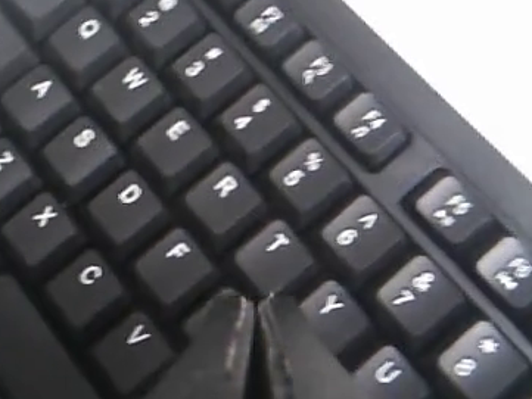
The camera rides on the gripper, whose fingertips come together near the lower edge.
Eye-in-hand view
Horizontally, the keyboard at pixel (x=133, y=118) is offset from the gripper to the left.
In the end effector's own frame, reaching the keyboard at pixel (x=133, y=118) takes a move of 28 mm left, 26 mm up and 75 mm forward.
